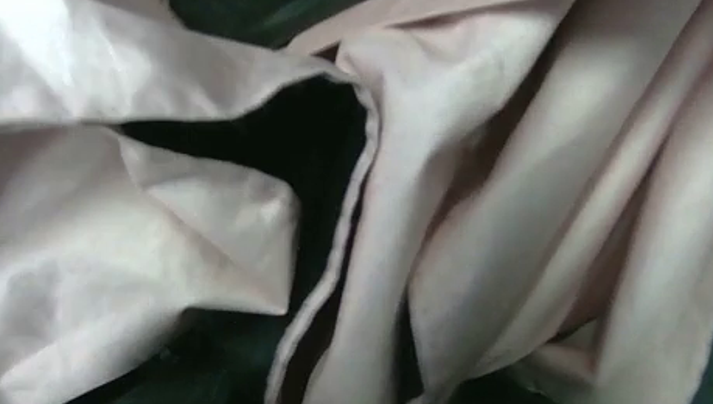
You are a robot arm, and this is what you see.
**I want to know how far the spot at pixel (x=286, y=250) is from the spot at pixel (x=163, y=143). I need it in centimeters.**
Around 2.0 centimeters.

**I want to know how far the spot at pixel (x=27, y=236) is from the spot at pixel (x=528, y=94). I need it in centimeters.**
Around 6.5 centimeters.

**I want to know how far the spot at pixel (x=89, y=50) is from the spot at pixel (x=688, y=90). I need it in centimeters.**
Around 7.0 centimeters.

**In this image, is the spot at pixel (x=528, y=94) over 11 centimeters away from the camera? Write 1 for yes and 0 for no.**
0

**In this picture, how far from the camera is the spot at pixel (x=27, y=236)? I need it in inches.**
Approximately 3.4 inches.

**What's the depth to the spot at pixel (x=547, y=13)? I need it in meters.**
Close to 0.074 meters.

